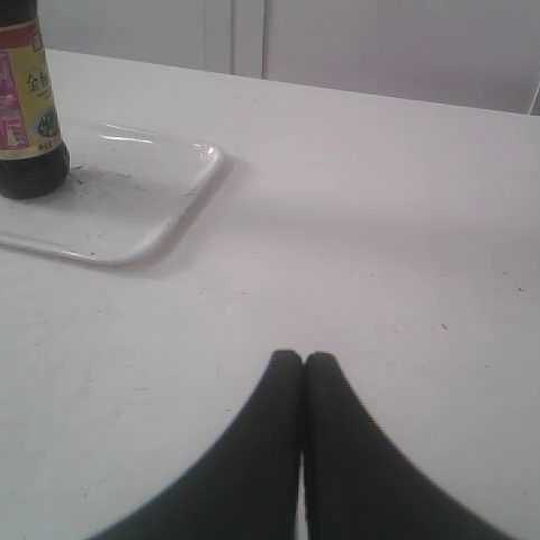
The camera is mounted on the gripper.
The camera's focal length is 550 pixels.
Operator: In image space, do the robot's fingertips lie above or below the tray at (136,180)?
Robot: below
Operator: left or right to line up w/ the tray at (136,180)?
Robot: left
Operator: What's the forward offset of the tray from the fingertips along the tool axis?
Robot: around 36 cm
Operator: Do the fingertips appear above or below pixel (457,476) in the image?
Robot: above
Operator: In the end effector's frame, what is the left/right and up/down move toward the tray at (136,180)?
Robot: left 14 cm, then down 4 cm
